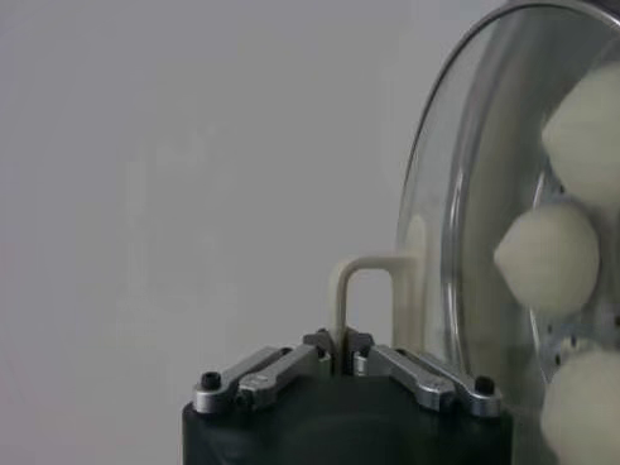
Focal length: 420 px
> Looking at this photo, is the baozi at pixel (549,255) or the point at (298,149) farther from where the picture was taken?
the point at (298,149)
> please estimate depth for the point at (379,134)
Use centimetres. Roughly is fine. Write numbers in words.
fifty-two centimetres
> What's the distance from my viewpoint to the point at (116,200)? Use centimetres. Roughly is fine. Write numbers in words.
fifty-three centimetres
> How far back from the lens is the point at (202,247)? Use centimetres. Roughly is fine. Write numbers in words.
fifty-four centimetres
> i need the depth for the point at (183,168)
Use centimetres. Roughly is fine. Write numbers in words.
fifty-three centimetres
